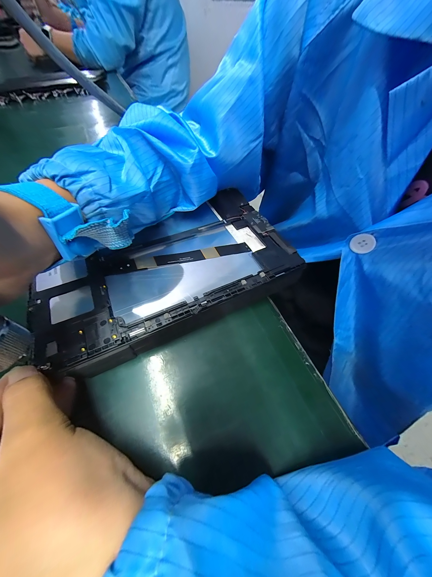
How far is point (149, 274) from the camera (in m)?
0.192
